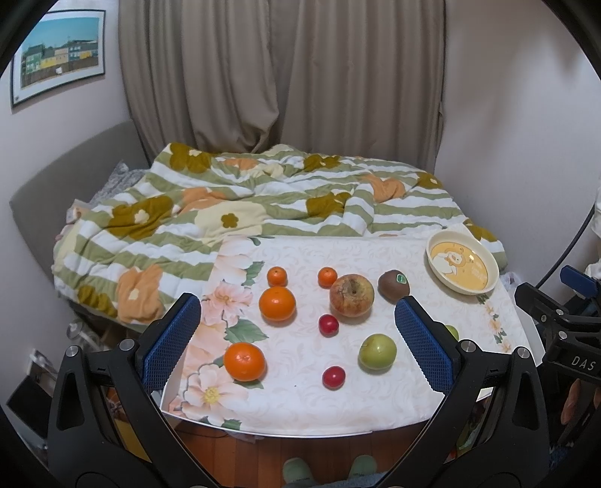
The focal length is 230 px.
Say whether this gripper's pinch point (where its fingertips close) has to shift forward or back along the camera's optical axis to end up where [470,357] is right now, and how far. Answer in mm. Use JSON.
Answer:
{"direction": "back", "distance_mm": 74}

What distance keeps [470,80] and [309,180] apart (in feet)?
3.71

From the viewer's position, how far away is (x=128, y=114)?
117.6cm

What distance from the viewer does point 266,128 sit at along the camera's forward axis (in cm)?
129.9

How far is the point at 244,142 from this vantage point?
142.7 centimetres

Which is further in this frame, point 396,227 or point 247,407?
point 396,227

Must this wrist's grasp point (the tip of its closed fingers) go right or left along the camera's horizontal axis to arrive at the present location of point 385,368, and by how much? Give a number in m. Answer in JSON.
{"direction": "right", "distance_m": 0.130}

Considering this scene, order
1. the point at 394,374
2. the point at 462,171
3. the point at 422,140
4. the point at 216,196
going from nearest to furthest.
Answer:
the point at 394,374 < the point at 216,196 < the point at 462,171 < the point at 422,140

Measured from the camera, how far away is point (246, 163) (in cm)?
118.0

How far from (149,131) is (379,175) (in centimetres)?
156.3

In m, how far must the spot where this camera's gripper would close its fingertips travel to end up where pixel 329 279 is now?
0.29

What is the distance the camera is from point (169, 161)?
40.54 inches

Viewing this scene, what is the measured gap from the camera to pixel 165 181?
1.01 m

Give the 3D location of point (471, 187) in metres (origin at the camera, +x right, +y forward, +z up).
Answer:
(0.965, 1.020, 0.235)

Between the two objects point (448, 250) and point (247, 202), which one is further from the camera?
point (247, 202)

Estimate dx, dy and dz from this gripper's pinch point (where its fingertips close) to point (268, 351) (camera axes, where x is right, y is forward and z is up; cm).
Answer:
(-4.7, 18.7, -15.2)

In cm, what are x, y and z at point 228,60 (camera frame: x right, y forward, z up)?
(-41.9, 105.4, 100.2)

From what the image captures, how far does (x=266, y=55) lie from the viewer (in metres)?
1.03

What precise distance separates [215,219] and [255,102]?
81.3 centimetres

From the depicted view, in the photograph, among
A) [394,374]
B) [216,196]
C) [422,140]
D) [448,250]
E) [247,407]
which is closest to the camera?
[247,407]

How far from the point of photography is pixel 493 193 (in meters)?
0.84

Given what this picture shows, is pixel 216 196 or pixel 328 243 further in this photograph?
pixel 216 196

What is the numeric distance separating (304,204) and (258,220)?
193 mm

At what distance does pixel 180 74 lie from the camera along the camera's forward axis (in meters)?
1.10

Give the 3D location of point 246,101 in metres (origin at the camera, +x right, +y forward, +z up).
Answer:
(-0.317, 1.205, 0.765)

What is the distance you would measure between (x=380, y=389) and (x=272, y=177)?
3.238ft

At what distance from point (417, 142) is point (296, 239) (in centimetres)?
142.1
